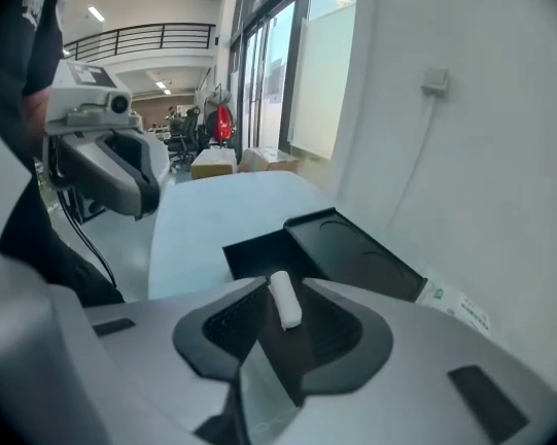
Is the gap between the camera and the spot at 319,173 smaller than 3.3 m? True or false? True.
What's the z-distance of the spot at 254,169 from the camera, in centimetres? Roughly 126.0 cm.
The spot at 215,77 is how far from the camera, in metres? Roughly 2.444 m.
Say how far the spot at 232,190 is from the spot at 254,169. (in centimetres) Roughly 76.0 cm.
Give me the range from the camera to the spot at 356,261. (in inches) Roughly 9.7 in.
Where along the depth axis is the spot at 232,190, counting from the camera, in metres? Roughly 0.572 m.
